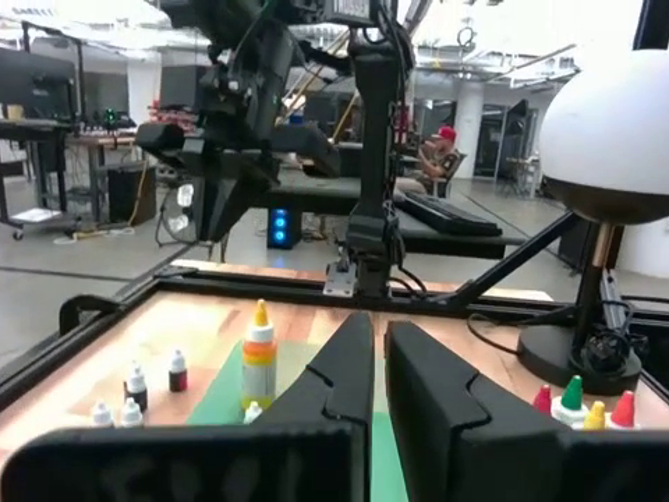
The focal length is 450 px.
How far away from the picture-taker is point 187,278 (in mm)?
977

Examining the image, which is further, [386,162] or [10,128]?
[10,128]

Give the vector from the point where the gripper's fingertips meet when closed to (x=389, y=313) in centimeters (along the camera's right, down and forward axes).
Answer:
(9.5, 10.1, 76.8)

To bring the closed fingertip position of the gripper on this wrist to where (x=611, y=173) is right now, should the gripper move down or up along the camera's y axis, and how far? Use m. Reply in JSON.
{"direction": "up", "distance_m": 0.125}

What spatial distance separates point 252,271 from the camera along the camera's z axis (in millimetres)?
1107

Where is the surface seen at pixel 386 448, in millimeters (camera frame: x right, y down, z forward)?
(55, 209, 473)

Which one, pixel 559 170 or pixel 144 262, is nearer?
pixel 559 170

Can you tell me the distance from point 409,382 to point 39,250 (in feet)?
11.626

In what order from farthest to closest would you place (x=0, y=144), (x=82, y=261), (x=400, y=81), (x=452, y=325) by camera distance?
(x=0, y=144) → (x=82, y=261) → (x=452, y=325) → (x=400, y=81)

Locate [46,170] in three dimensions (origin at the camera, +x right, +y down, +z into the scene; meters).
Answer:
(-2.444, -0.680, 3.853)

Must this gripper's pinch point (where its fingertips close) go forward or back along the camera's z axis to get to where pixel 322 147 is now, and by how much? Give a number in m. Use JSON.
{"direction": "forward", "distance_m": 0.327}

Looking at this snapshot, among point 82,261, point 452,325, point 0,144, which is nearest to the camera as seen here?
point 452,325

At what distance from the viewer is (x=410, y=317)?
87.1 cm

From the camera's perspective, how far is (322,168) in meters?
0.453

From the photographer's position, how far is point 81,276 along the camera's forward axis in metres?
2.669

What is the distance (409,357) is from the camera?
0.081 m

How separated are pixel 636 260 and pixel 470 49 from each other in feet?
8.353

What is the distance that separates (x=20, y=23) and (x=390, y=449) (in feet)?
16.906

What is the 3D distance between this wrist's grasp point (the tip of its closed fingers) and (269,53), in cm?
34.2

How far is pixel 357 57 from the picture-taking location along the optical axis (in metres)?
0.645

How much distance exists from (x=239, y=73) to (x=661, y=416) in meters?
0.675

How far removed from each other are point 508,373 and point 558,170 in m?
0.312

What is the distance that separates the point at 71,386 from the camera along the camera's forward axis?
563mm

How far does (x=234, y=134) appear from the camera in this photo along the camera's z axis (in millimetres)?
378

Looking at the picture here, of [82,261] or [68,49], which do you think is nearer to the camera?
[82,261]

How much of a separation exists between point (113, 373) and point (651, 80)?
0.790 m

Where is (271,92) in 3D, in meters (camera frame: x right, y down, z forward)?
(-0.054, -0.135, 0.388)
